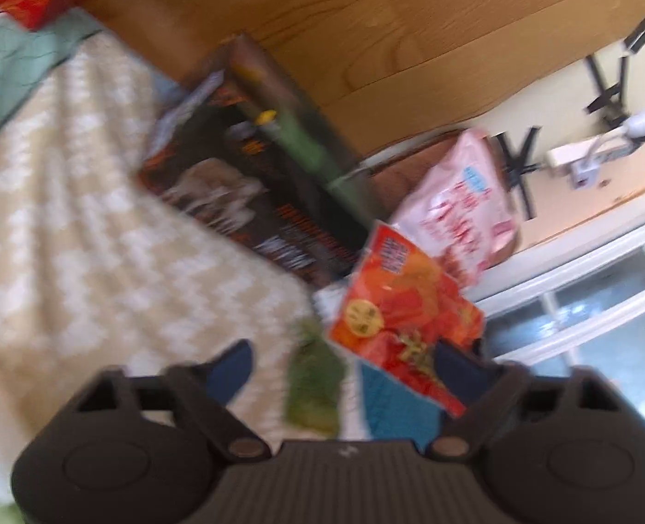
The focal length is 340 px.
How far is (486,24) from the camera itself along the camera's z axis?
24.5cm

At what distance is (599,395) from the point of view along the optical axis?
0.198 ft

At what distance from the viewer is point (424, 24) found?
252 mm

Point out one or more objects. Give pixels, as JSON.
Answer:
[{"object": "crinkly red-orange foil snack packet", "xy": [404, 321]}]

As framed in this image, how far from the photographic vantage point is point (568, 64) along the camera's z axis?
27.5cm

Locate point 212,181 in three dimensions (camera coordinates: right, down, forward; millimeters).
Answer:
(-67, -48, 196)

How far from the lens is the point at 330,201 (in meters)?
0.230

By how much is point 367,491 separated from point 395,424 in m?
0.311

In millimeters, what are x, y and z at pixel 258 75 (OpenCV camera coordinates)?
(-45, -127, 208)

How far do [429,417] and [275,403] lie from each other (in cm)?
27.7

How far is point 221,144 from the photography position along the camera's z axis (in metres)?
0.177

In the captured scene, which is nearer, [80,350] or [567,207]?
[80,350]

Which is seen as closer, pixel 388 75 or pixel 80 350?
pixel 80 350

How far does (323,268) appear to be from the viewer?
0.963 feet

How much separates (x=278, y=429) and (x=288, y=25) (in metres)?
0.326

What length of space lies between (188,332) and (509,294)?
0.663 metres

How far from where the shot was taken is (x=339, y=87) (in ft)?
1.062
